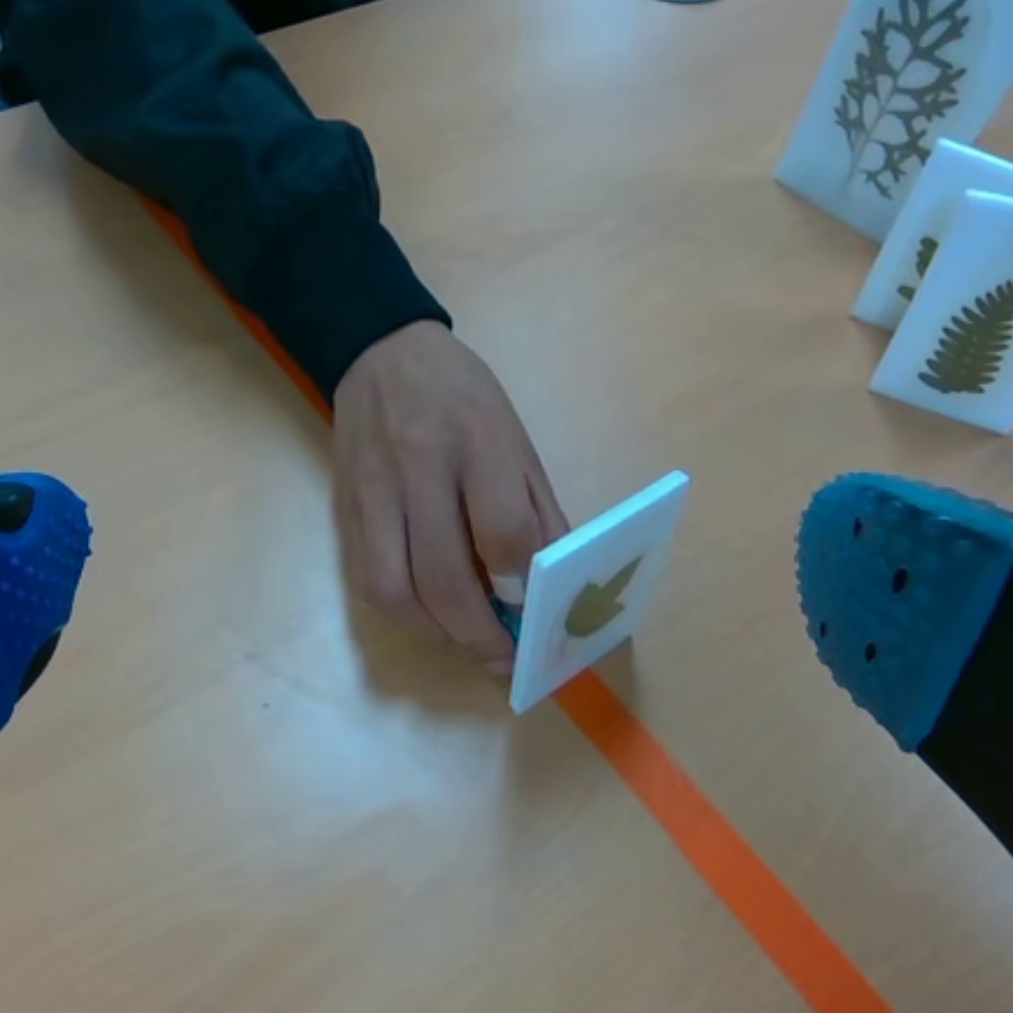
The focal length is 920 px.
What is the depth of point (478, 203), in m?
0.504
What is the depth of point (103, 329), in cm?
44.7
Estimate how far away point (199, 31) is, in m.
0.428
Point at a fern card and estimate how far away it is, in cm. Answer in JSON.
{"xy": [951, 10], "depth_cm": 42.9}
